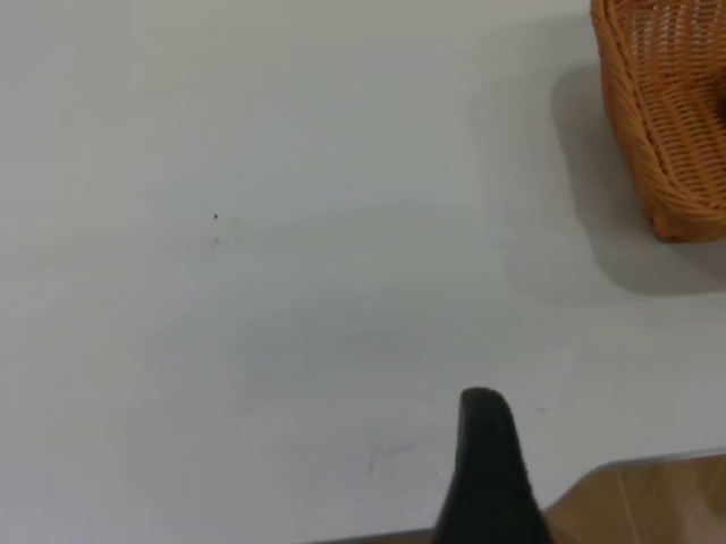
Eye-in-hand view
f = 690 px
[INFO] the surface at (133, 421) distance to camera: 43 centimetres
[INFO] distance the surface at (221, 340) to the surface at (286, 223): 10 centimetres
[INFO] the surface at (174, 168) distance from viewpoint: 51 centimetres
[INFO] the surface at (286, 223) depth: 49 centimetres
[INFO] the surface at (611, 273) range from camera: 47 centimetres
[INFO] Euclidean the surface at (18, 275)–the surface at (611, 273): 40 centimetres
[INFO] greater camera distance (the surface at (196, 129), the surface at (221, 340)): the surface at (196, 129)
